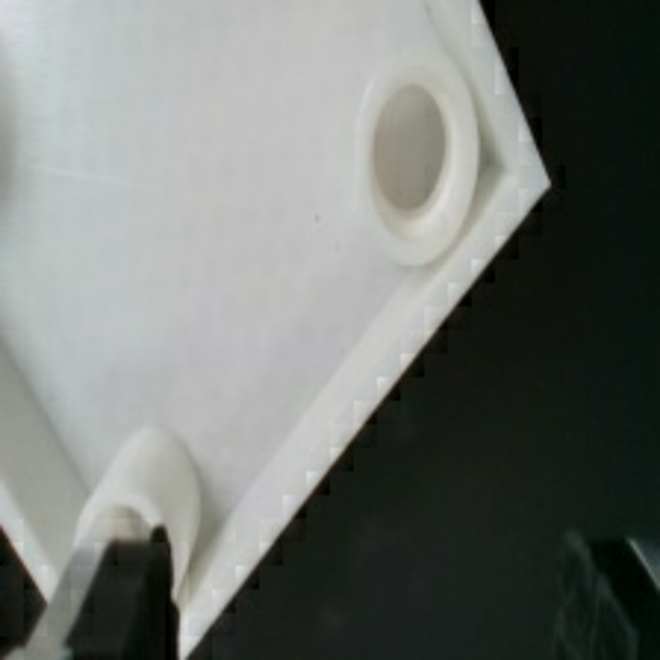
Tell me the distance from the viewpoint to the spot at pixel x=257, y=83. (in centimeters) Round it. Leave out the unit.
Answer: 15
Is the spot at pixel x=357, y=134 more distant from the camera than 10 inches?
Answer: nope
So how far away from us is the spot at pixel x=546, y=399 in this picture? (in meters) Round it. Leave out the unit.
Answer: 0.17
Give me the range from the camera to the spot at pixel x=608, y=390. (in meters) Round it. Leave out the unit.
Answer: 0.17
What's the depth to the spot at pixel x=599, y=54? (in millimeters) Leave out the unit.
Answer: 149
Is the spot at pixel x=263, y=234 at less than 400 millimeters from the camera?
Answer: yep
